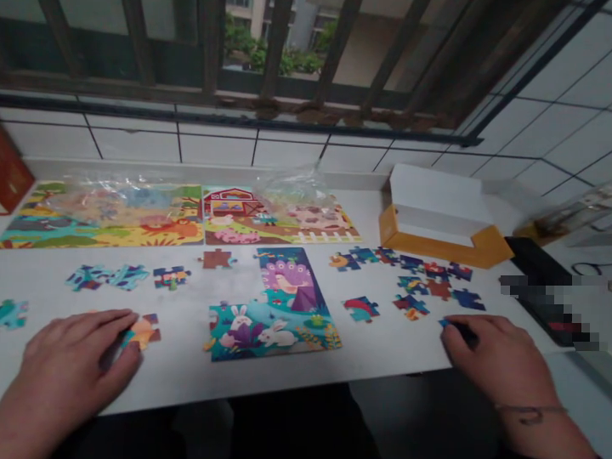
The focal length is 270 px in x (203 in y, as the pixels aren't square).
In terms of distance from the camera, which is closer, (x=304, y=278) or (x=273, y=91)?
(x=304, y=278)

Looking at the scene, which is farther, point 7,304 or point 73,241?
point 73,241

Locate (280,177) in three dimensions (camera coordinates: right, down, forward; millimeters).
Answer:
(-59, -148, 602)

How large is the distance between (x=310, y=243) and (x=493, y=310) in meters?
0.34

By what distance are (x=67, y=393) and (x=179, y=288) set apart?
0.19 metres

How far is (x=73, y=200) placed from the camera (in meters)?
0.43

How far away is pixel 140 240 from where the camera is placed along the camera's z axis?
41.9 cm

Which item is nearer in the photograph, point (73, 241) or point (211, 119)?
point (73, 241)

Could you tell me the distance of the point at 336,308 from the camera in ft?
1.35

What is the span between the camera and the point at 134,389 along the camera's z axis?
0.25 m

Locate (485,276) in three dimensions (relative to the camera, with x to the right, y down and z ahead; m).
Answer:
(0.335, 0.122, 0.565)

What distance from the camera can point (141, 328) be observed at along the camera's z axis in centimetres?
30.3

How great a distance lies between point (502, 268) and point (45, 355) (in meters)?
0.74

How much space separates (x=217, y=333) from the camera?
32.9cm

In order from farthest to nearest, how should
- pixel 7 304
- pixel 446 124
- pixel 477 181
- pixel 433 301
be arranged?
pixel 477 181, pixel 446 124, pixel 433 301, pixel 7 304

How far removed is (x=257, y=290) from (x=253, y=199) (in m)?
0.28

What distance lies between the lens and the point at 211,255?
0.43 metres

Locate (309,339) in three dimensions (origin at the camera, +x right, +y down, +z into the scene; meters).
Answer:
(0.005, 0.199, 0.357)

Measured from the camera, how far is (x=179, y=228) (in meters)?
0.46

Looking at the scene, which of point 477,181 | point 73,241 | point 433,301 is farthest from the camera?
point 477,181

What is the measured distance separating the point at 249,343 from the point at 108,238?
317mm

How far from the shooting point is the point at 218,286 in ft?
1.28

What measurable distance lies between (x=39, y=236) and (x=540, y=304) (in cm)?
84.4
